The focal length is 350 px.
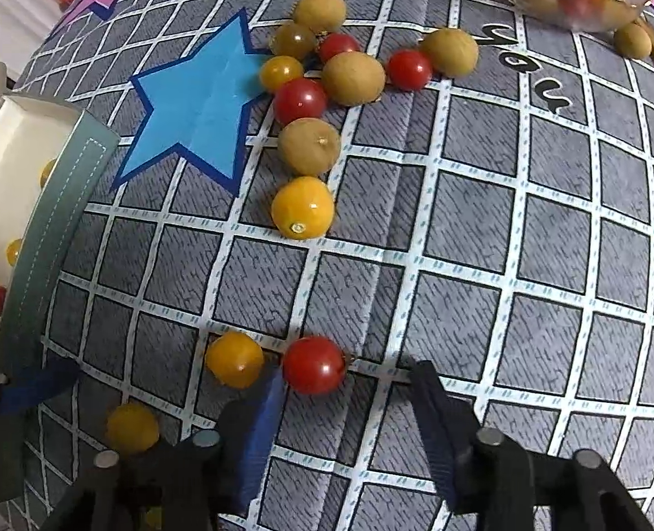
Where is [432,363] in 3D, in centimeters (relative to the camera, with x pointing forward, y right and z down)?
(11.5, 3.7, 3.5)

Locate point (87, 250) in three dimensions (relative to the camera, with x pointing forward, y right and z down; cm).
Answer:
(16.5, -13.8, -1.1)

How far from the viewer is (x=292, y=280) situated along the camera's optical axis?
0.458ft

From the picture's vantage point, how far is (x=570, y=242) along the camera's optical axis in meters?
0.12

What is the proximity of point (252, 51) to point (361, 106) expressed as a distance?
79 mm

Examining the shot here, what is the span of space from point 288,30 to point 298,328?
0.14 metres

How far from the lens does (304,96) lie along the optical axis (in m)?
0.13

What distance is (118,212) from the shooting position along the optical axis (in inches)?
6.49

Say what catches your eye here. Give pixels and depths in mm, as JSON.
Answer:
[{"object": "red tomato", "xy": [314, 364], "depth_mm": 115}, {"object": "yellow tomato", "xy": [235, 360], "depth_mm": 121}]

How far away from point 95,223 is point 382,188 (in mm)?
159

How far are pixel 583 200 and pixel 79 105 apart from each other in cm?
32.8

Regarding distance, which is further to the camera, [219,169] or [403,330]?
[219,169]

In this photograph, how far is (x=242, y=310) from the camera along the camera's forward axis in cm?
14.1

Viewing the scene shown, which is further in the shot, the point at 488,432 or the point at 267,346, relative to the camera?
the point at 267,346

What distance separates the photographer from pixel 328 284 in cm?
13.6

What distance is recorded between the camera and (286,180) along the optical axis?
0.487ft

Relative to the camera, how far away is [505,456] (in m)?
0.06

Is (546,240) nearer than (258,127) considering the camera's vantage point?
Yes
